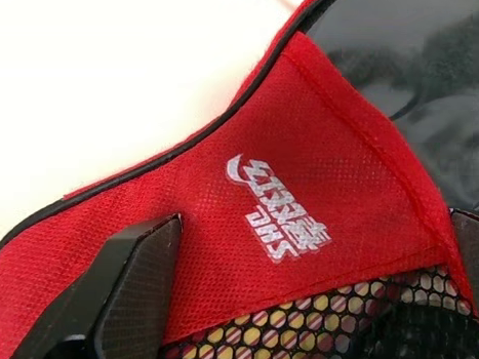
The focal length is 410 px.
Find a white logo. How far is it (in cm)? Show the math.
Position in the image: (278, 208)
Endpoints: (249, 160), (304, 253)
Span in pixels = √((304 - 249)² + (253 - 160)²) = 108 px
True span ≈ 2.9 cm
Depth = focal length · true span / span in pixels = 410 · 2.9 / 108 = 11.0 cm
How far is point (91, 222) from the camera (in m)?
0.104
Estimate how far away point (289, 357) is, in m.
0.087
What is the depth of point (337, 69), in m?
0.123
